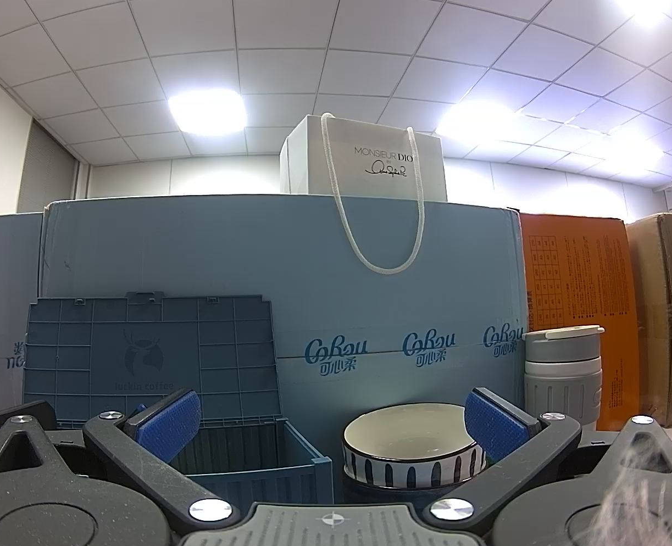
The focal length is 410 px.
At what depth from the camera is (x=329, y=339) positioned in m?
0.338

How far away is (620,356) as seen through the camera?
42.9 centimetres

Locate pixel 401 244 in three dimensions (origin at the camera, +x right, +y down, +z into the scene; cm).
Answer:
(5.9, -2.6, 36.7)

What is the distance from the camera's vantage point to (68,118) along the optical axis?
272.4 centimetres

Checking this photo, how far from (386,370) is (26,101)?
3439 mm

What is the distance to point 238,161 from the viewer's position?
4.009 m

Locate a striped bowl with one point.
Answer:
(411, 459)

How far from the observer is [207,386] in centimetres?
28.4

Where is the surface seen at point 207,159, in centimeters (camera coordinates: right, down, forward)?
(-131.0, -117.9, 396.4)

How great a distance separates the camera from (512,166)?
14.126 ft

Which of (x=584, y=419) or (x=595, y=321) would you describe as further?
(x=595, y=321)

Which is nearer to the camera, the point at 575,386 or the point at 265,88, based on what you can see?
the point at 575,386

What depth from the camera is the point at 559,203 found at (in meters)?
4.320

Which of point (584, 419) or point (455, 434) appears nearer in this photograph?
point (455, 434)

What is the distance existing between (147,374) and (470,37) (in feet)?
8.956

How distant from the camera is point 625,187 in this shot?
454.2 centimetres

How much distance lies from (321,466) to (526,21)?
2.731 m

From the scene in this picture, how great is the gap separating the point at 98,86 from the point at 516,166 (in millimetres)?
4251
